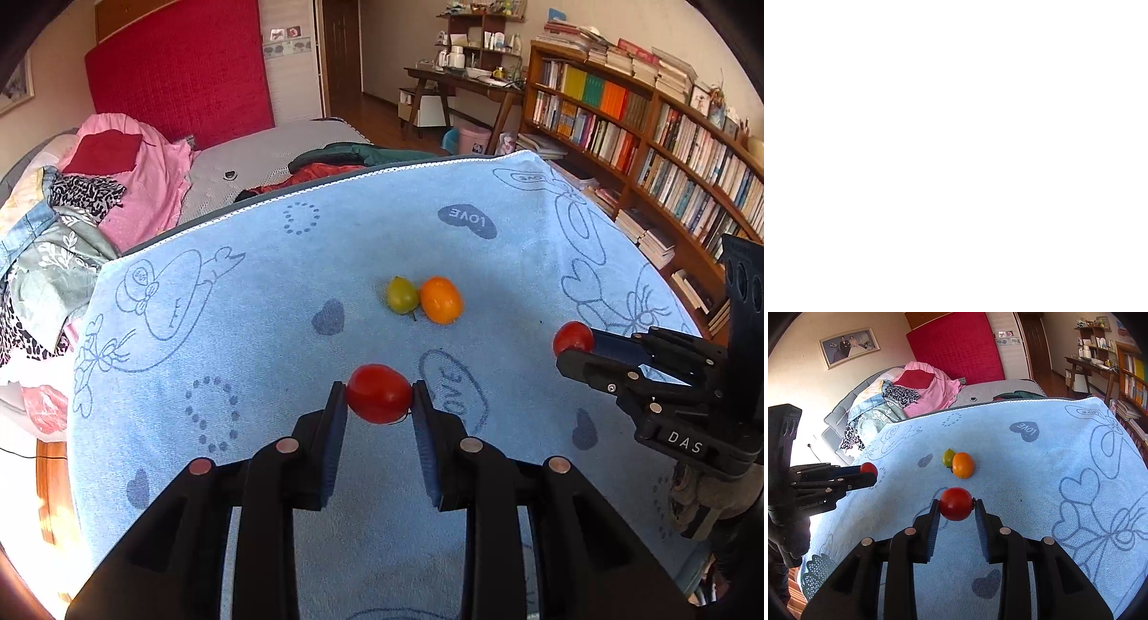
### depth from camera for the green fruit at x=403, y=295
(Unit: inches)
about 9.7 inches

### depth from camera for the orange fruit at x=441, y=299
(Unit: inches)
about 9.3 inches

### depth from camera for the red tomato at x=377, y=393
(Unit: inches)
about 4.4 inches

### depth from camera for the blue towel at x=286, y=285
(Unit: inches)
about 10.9 inches

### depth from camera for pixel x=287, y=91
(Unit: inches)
about 88.0 inches

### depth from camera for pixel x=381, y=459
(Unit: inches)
about 7.4 inches

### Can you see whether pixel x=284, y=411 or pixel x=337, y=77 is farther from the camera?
pixel x=337, y=77

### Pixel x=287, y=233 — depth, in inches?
about 12.9 inches

